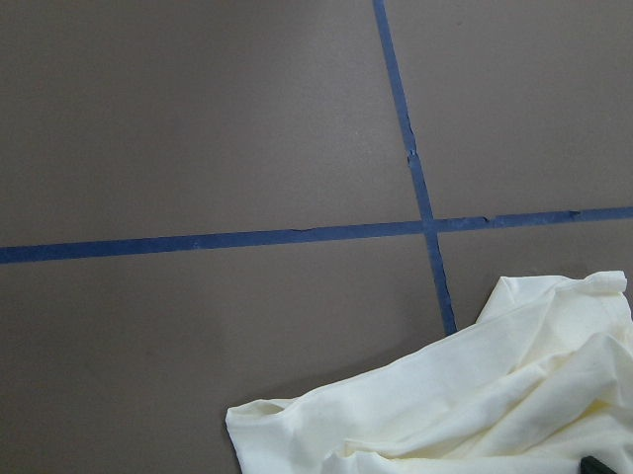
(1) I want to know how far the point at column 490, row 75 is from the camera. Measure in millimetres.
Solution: Close to 399 mm.
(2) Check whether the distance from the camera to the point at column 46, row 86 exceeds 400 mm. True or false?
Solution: False.
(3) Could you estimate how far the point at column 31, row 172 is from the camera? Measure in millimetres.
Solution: The point at column 31, row 172 sits about 292 mm away.
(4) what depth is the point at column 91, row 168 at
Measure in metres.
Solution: I'd say 0.301 m.
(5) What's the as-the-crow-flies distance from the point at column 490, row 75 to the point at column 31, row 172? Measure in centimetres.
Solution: It comes to 36.3 cm.
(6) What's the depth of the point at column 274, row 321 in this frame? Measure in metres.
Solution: 0.295 m or so.
